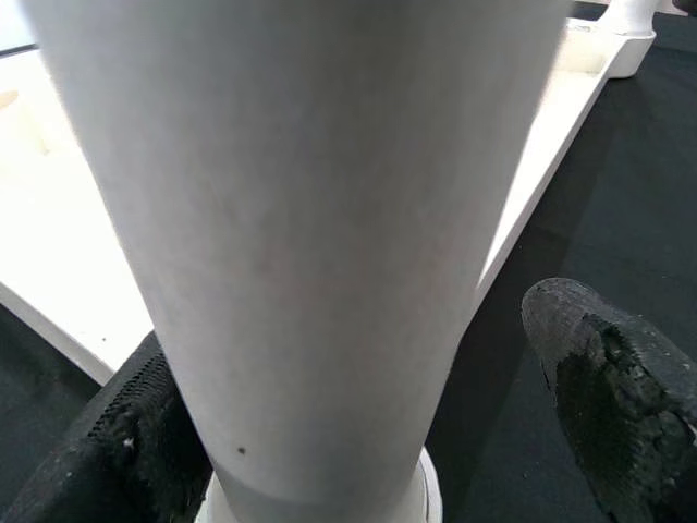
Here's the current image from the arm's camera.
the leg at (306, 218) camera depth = 0.047 m
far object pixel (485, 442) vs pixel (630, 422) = Pixel (485, 442)
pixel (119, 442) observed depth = 0.061 m
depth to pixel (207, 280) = 0.051 m
